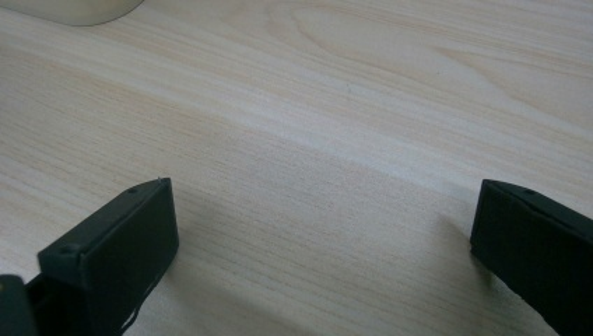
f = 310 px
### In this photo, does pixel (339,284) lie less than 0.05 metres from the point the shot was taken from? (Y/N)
N.

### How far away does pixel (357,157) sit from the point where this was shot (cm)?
About 11.3 centimetres.

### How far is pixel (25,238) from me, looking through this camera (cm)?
Maybe 10.0 centimetres.

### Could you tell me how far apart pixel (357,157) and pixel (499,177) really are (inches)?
roughly 2.0 inches

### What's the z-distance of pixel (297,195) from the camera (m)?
Maybe 0.106 metres.

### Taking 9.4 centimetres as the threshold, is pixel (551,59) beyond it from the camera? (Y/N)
Y.

